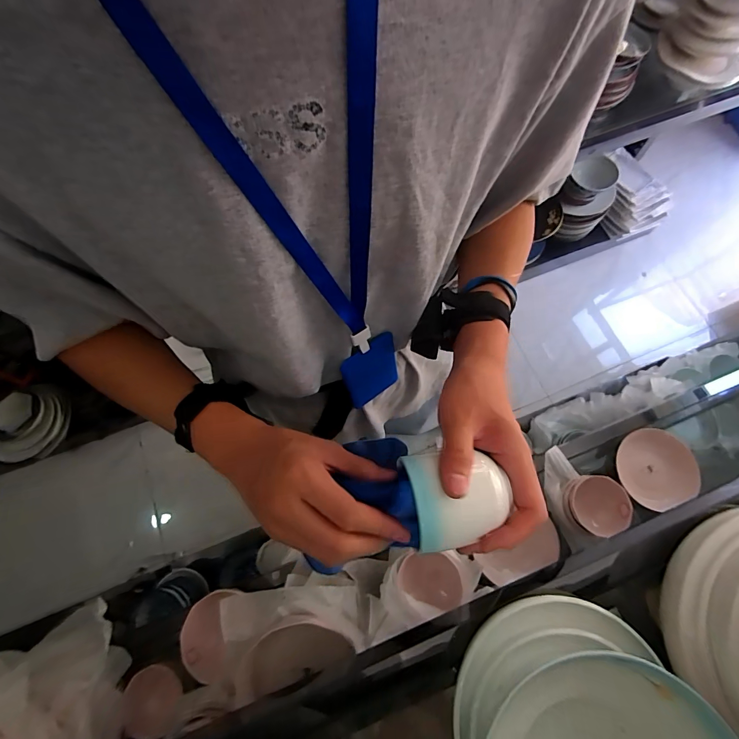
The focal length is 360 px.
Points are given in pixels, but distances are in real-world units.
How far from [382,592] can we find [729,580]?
455mm

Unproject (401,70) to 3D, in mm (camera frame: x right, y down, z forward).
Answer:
(17, -154, 185)

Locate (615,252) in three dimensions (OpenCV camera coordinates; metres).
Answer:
(1.262, -0.602, 1.846)

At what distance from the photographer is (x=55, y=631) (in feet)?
2.296

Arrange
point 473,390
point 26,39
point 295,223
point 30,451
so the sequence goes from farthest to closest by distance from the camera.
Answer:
point 30,451, point 473,390, point 295,223, point 26,39

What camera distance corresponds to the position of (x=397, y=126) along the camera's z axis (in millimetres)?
206

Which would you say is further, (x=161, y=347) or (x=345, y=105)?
(x=161, y=347)

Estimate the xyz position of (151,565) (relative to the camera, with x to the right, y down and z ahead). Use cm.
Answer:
(-84.3, 76.1, 139.4)

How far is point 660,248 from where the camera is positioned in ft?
5.959

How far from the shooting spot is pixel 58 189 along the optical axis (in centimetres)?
19.9

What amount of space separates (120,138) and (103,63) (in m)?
0.031

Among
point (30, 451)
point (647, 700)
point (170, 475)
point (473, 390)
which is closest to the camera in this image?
point (473, 390)

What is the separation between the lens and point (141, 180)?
19.7 centimetres

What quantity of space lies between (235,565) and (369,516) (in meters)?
1.118

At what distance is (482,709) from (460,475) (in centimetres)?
33.9

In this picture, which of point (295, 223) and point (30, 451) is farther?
point (30, 451)

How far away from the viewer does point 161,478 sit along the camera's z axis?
4.689 feet

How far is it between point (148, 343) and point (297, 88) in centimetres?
28.8

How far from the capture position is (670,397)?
3.327 ft

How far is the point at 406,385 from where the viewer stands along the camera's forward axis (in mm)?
515

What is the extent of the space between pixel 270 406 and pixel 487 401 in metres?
0.284

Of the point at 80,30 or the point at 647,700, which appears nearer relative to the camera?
the point at 80,30

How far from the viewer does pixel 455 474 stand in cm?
24.7
